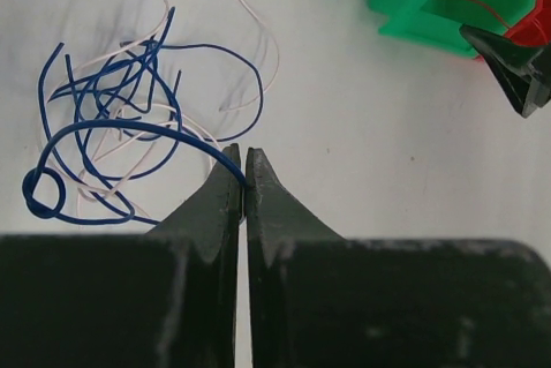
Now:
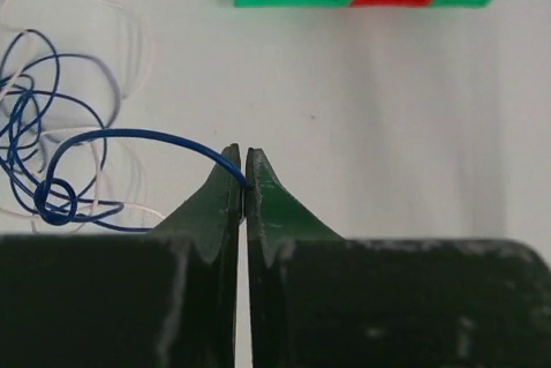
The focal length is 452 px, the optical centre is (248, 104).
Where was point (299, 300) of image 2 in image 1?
on the gripper
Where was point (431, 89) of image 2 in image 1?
[521, 161]
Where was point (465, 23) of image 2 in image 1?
out of view
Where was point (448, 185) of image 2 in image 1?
hidden
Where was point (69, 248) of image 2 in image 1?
on the gripper
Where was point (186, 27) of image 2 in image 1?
[324, 42]
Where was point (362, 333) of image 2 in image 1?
on the gripper
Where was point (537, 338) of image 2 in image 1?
on the gripper
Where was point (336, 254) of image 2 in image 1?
on the gripper
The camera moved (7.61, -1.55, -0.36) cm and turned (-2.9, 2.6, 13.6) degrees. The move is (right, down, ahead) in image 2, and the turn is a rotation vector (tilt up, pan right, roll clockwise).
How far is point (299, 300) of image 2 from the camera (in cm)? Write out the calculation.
Match in image 1: it moves with the camera, so can't triangulate
Depth by eye ≈ 3.3 cm
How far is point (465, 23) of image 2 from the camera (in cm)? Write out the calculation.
Match in image 1: out of view, so can't triangulate
Depth by eye ≈ 57.0 cm
